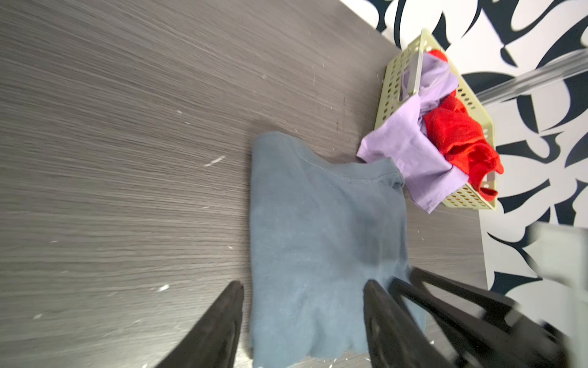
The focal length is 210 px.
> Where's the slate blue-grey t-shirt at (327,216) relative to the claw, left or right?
Right
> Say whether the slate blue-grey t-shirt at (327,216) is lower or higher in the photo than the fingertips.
Higher
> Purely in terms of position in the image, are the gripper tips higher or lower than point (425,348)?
Higher
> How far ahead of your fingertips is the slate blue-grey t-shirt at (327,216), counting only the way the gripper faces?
Approx. 0.149m
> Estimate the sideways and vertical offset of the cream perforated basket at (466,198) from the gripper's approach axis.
Right by 0.325m and down by 0.126m
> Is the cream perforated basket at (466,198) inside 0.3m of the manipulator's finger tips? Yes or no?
No
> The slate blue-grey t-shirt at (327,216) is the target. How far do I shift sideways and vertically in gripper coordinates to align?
Right by 0.037m and down by 0.070m
